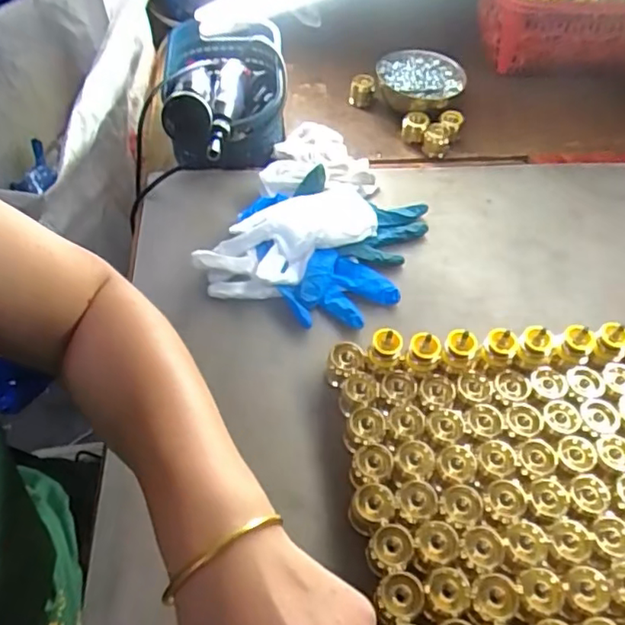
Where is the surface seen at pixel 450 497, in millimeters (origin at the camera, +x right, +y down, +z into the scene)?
(102, 136, 439)

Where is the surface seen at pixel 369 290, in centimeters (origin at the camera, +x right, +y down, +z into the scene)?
(5.5, -2.1, 57.6)

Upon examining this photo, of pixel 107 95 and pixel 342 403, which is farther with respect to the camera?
pixel 107 95

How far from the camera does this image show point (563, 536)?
42.9 cm

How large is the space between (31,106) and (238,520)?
0.724 metres

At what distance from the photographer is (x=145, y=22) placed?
722mm

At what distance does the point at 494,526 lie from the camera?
431 mm

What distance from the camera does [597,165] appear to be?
2.322 feet

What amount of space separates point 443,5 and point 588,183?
0.891 ft

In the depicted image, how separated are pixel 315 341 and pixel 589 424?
0.779 feet

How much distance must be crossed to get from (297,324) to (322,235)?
9.6 cm

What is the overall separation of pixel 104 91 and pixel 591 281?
0.545 metres

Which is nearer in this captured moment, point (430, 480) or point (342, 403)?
point (430, 480)

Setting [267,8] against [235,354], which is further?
[267,8]

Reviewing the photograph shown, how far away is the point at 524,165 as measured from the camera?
71.6 cm

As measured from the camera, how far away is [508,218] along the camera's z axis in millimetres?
647

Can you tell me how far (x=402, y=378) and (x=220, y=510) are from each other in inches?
10.61

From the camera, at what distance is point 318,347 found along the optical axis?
20.92 inches

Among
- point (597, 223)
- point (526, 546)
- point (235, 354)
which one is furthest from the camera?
point (597, 223)

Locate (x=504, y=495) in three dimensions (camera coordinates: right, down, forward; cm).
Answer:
(14.3, 13.7, 44.5)

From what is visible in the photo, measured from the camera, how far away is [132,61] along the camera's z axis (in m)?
0.725

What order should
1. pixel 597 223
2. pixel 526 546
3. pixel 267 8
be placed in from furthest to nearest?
1. pixel 267 8
2. pixel 597 223
3. pixel 526 546

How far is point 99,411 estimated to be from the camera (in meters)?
0.339
